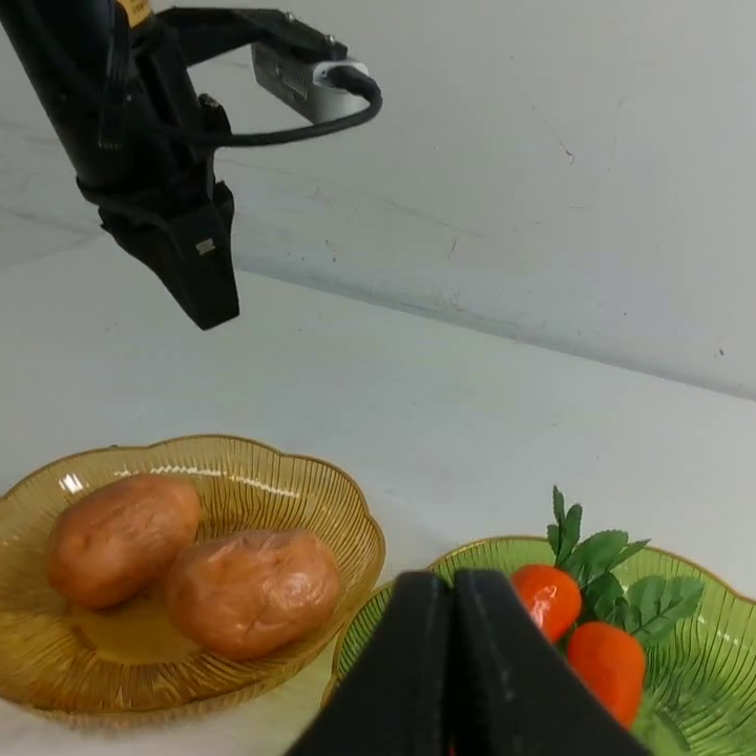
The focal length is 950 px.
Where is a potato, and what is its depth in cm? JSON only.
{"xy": [122, 533], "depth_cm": 40.6}
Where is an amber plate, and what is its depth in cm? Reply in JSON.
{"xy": [99, 668], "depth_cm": 37.7}
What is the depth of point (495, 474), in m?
0.546
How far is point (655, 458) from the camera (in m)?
0.573
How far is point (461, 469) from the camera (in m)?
0.549
